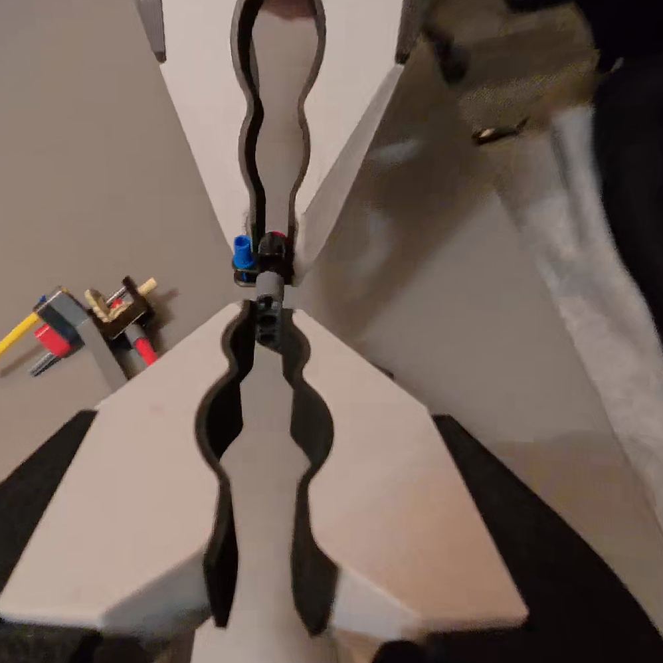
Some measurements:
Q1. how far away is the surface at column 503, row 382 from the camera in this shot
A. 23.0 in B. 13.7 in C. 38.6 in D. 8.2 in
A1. D

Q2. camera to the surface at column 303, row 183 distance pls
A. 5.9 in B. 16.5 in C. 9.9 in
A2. A

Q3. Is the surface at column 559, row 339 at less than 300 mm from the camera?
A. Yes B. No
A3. A

